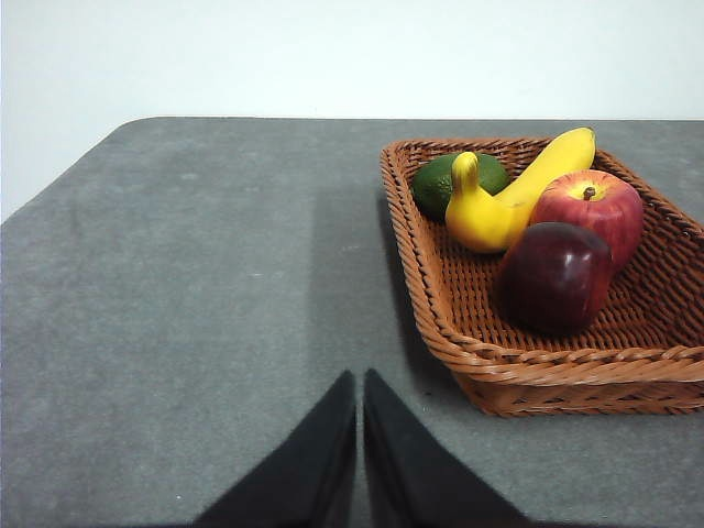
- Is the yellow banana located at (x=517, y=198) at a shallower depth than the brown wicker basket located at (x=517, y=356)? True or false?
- false
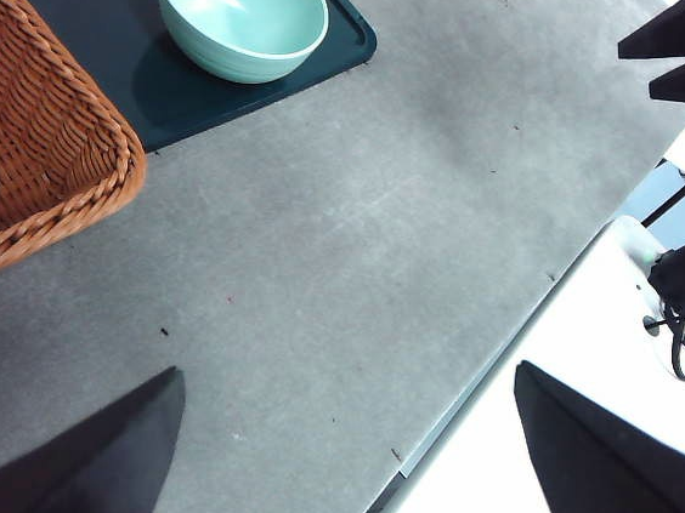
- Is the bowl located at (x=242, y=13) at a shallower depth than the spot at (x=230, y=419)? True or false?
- false
